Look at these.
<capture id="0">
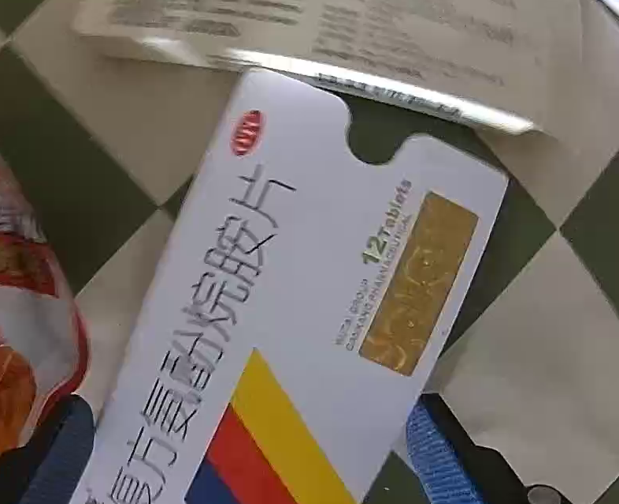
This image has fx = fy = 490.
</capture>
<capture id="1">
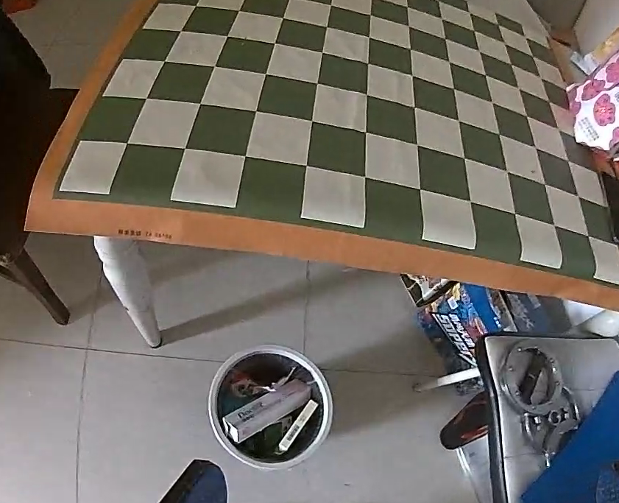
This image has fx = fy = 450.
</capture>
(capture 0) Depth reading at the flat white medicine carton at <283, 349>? 4.2 inches
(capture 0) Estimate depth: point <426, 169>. 4.4 inches
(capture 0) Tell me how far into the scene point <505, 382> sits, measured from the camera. 4.4 inches
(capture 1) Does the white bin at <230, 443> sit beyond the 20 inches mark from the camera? yes
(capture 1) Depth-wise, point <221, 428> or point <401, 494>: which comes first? point <221, 428>
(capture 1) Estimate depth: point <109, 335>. 43.8 inches
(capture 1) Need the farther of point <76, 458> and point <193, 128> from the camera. point <76, 458>
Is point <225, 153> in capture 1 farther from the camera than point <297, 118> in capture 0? yes
